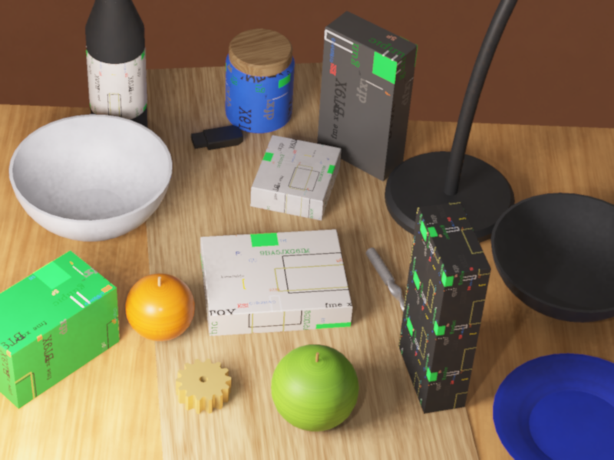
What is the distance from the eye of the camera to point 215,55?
9.943 feet

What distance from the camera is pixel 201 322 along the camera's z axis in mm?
1444

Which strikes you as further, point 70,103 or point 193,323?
point 70,103

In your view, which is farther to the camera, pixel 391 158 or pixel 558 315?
pixel 391 158

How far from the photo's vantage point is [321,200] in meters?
1.534

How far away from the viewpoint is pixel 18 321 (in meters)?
1.335

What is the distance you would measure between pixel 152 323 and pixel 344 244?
9.42 inches

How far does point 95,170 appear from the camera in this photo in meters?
1.571

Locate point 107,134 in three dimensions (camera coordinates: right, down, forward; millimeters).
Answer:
(-206, -98, 1565)

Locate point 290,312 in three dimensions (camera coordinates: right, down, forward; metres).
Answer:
(-0.015, 0.077, 1.423)

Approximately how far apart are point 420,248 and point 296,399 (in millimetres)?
168

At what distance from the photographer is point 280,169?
5.134 feet

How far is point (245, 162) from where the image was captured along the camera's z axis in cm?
160.9

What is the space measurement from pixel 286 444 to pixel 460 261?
235 millimetres

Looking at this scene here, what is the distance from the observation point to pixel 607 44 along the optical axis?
122.87 inches

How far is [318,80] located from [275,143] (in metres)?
0.151

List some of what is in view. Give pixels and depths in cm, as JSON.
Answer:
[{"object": "bowl", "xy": [559, 255], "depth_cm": 152.8}]

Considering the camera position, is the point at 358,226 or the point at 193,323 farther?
the point at 358,226
